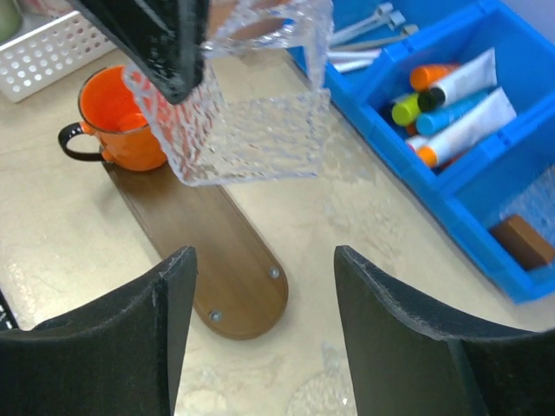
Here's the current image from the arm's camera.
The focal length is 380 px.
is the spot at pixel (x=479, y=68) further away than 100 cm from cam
Nope

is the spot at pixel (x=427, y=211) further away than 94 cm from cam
Nope

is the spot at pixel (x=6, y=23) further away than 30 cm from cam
Yep

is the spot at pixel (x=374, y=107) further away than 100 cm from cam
Nope

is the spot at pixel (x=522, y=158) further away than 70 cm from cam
Nope

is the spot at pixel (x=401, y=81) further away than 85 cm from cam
Nope

